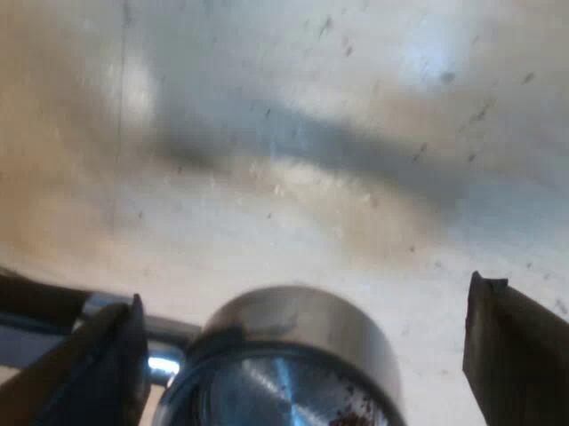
What's the depth to the spot at [115, 184]? (in centimeters) Round it. Tell me briefly.
Seen from the camera, the spot at [115, 184] lies at a depth of 28 cm.
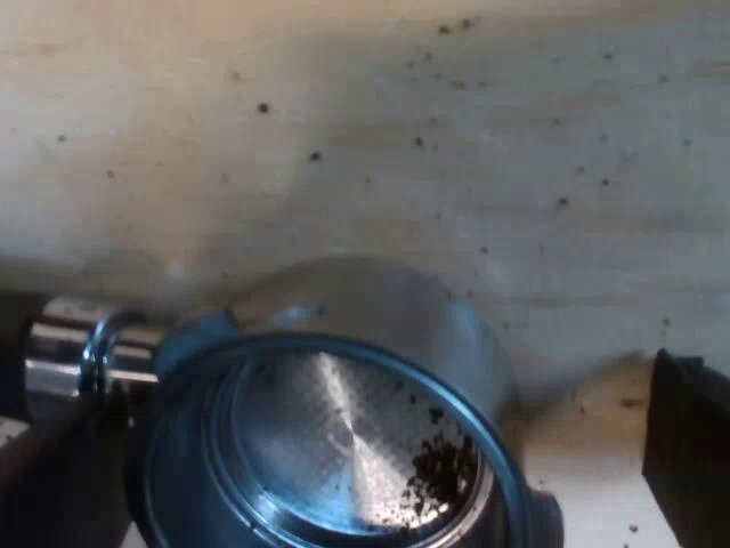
What's the depth to the metal holder at [325, 428]? (in centimeters) Round it. Tell me briefly.
Seen from the camera, the metal holder at [325, 428] lies at a depth of 12 cm.
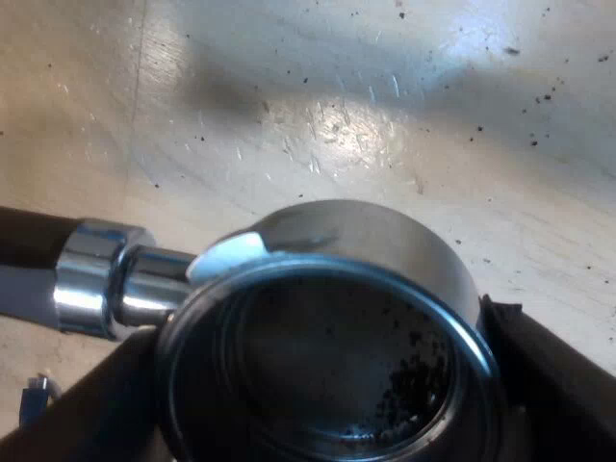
What's the depth to the spot at [73, 81]? (in centimeters) Round it. Tell me briefly.
Seen from the camera, the spot at [73, 81] lies at a depth of 27 cm.
